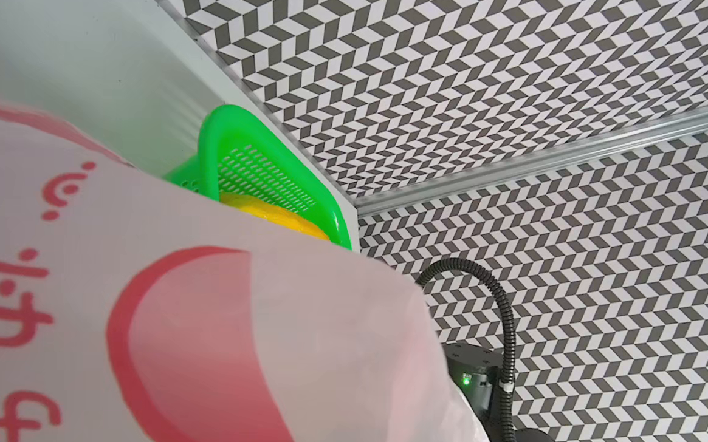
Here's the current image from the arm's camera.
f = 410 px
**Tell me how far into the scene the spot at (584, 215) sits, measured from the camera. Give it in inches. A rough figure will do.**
Approximately 31 inches.

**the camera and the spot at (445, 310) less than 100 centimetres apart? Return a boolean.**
true

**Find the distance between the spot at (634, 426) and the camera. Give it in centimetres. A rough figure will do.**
Roughly 63 centimetres from the viewpoint.

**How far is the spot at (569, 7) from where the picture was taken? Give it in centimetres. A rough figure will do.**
Estimated at 55 centimetres.

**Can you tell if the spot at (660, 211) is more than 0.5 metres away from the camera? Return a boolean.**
true

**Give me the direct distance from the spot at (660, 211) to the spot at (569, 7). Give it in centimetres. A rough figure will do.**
Just about 41 centimetres.

